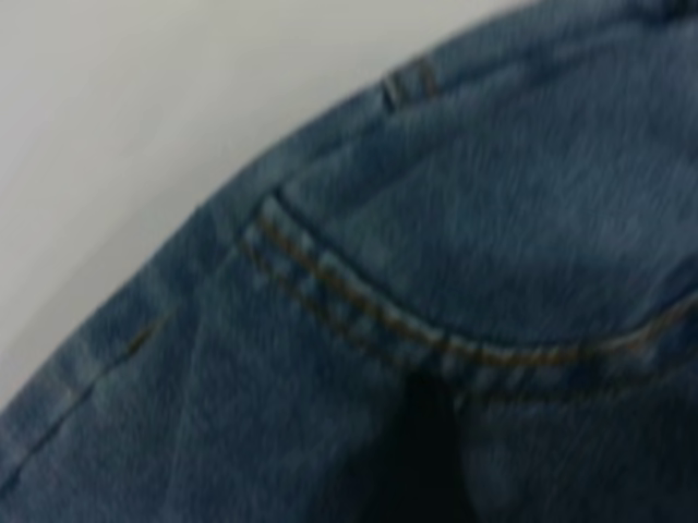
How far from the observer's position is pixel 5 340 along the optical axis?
7.81 inches

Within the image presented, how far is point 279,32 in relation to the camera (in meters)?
0.219

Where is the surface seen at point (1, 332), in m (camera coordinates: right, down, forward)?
(-0.105, 0.019, 0.199)

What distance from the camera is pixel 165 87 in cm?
21.6

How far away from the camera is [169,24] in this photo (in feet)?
0.730

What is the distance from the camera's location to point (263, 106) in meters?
0.212

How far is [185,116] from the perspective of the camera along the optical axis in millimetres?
213

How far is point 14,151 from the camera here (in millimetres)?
214

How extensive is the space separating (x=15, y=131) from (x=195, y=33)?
66 mm

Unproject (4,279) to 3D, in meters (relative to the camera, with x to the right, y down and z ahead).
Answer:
(-0.106, 0.003, 0.203)

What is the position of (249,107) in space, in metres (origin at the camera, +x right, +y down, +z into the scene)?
(-0.034, -0.051, 0.212)

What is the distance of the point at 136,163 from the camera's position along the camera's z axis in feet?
0.689

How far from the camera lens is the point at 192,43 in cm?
22.0
